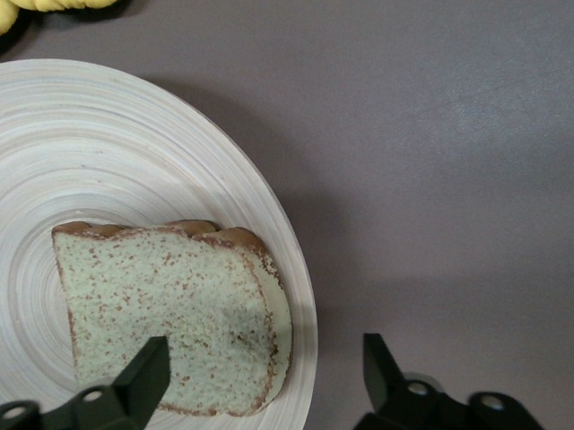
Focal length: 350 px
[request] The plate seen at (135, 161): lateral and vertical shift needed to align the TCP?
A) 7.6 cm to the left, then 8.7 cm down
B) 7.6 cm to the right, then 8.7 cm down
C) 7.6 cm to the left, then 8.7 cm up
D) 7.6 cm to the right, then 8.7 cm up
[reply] C) 7.6 cm to the left, then 8.7 cm up
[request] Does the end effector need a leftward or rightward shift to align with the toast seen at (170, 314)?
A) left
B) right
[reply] A) left
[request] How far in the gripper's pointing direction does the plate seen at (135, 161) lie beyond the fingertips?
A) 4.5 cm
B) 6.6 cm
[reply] A) 4.5 cm
